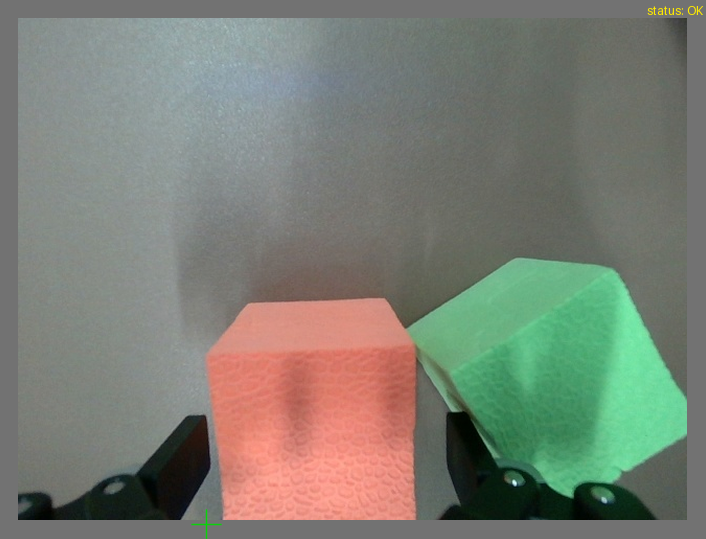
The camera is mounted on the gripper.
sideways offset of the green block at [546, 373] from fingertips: right 6.8 cm
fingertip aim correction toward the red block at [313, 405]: left 0.1 cm, up 2.8 cm
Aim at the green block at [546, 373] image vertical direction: up
